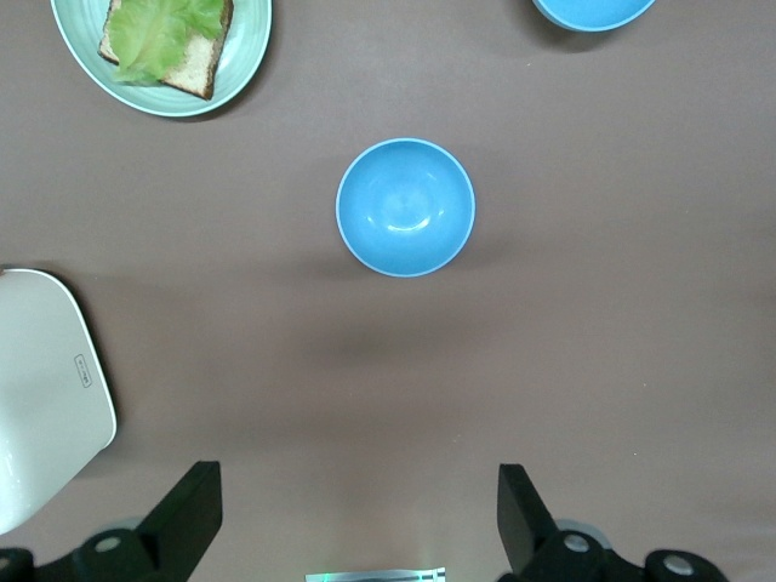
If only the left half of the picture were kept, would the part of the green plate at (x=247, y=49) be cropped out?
No
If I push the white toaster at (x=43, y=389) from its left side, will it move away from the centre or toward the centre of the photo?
Toward the centre
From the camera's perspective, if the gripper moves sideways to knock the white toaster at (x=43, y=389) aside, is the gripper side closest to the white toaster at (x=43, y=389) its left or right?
Left
